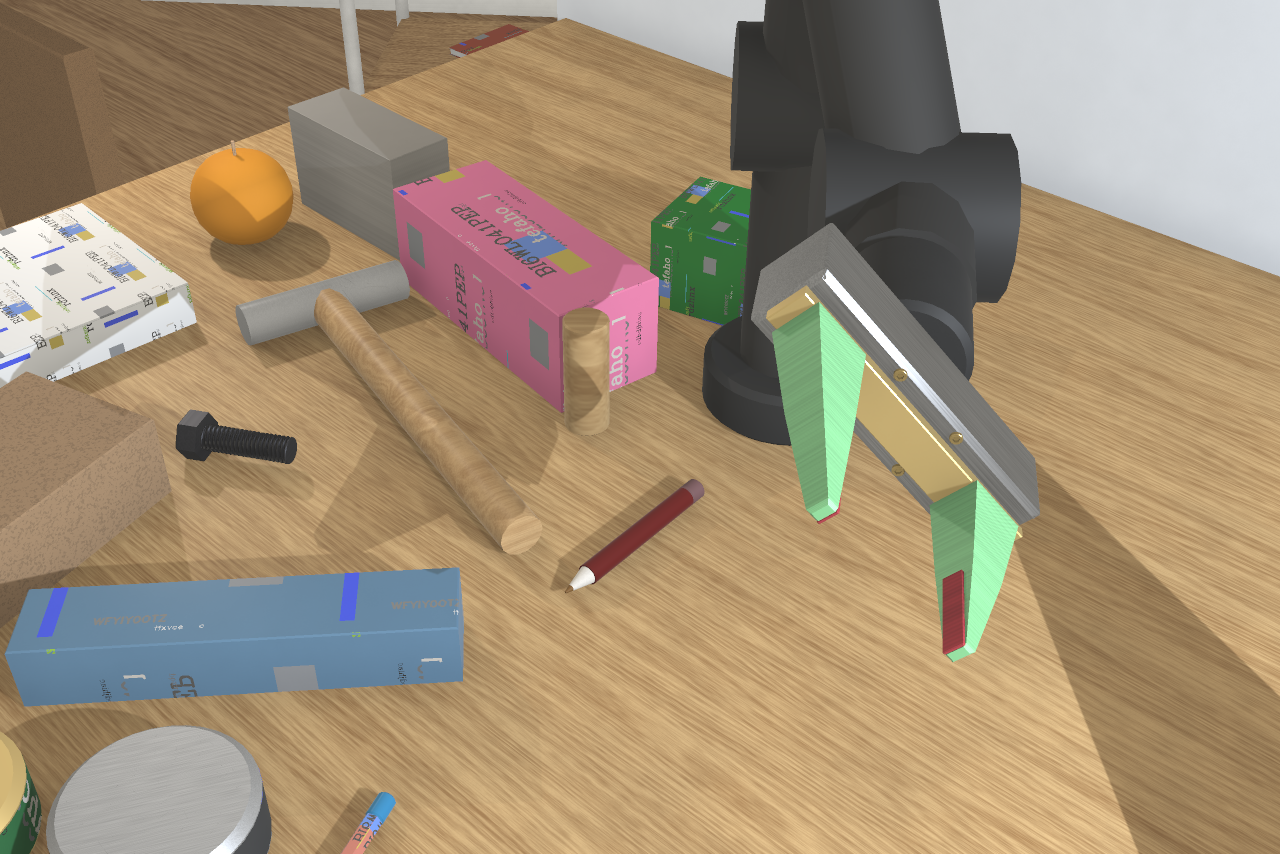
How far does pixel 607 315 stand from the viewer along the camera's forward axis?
0.81 m

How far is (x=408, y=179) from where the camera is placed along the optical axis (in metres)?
0.94

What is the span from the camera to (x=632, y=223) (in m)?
1.02

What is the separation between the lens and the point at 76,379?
0.85m

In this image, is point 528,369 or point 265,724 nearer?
point 265,724

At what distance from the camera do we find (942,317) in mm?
522

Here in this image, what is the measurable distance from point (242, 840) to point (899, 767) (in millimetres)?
286

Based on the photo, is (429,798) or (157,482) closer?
(429,798)

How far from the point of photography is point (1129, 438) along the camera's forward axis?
822 mm

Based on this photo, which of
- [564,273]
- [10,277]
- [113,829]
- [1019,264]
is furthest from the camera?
[1019,264]

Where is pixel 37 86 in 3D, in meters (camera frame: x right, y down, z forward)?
(-1.022, -0.578, 2.337)

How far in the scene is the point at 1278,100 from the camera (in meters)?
0.92

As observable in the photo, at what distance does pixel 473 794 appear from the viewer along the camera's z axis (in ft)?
2.00

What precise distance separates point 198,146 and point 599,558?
262.7 centimetres

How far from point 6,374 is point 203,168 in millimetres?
210

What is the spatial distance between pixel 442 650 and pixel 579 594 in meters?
0.09

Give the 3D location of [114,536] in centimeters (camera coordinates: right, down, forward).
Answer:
(-28.2, 5.9, 73.8)

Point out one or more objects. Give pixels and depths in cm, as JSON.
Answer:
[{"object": "box", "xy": [522, 275], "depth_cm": 82.5}, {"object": "block", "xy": [360, 161], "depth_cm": 95.3}]
